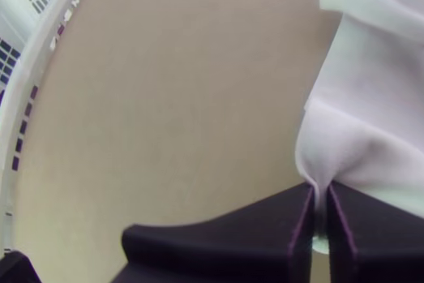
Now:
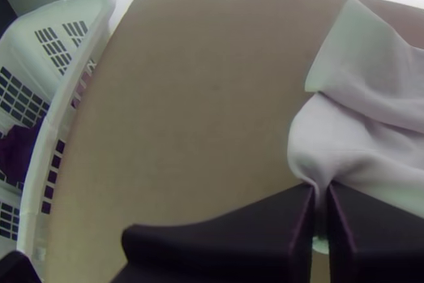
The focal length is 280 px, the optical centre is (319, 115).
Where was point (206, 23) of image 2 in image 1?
out of view
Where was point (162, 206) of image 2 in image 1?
[136, 148]
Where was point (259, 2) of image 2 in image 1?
out of view
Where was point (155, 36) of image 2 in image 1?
out of view
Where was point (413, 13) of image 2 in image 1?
out of view
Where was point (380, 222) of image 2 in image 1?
on the gripper
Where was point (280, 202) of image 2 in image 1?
on the gripper
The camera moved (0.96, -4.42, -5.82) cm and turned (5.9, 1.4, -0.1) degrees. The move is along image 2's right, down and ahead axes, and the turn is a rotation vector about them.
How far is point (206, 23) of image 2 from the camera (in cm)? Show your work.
Match in image 1: out of view, so can't triangulate
Depth ≈ 33.0 cm
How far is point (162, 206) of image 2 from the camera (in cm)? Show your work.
Match in image 1: (136, 148)
Lens distortion: too large to triangulate
Depth ≈ 22.4 cm
